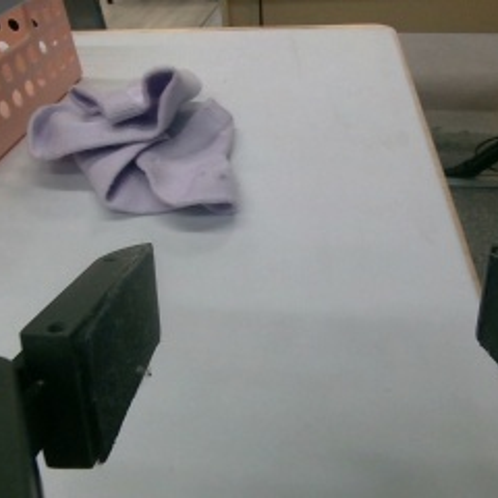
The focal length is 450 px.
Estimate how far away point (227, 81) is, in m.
0.329
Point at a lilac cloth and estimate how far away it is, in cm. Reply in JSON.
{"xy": [146, 140], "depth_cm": 22.8}
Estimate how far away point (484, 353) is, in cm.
15.1
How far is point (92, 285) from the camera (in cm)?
7.8
